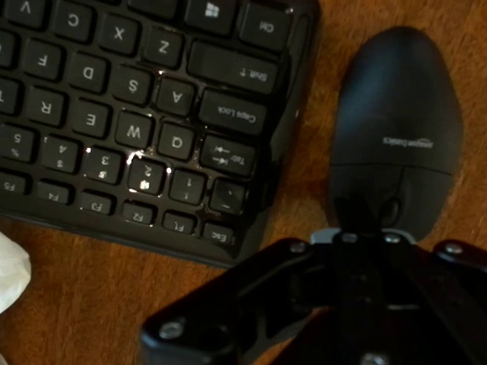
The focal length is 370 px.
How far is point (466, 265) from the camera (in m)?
0.112
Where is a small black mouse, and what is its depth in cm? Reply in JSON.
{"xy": [398, 101], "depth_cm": 16.3}
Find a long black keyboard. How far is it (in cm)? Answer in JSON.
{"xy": [175, 94], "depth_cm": 16.2}
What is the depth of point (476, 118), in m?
0.191
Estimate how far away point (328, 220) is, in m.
0.194
